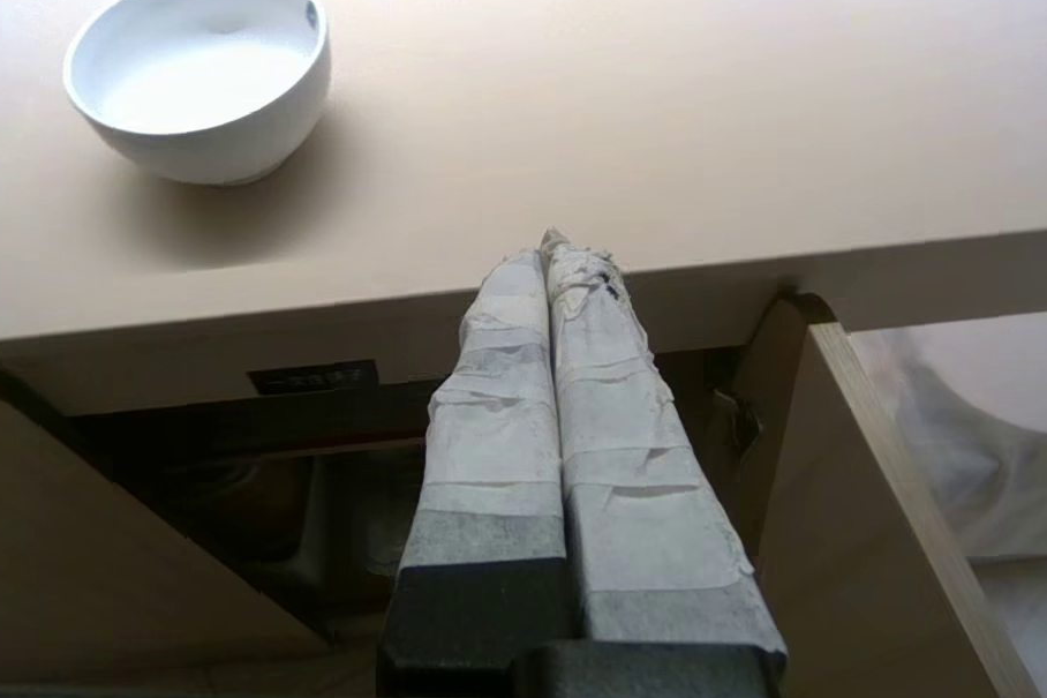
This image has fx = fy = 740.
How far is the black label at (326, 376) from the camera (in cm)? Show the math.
Real size ≈ 6.7 cm
Opposite edges: (252, 383), (376, 372)
Size in pixels = √((376 − 252)² + (383 − 372)²) = 124 px
Depth = focal length × real size ÷ size in pixels = 740 × 6.7 ÷ 124 = 40.0 cm
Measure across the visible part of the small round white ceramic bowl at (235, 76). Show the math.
Real size ≈ 11.5 cm
Opposite edges: (63, 76), (329, 76)
Size in pixels = 329 − 63 = 266 px
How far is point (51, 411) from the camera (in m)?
0.398
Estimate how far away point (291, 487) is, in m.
0.870
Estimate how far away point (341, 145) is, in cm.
37.2
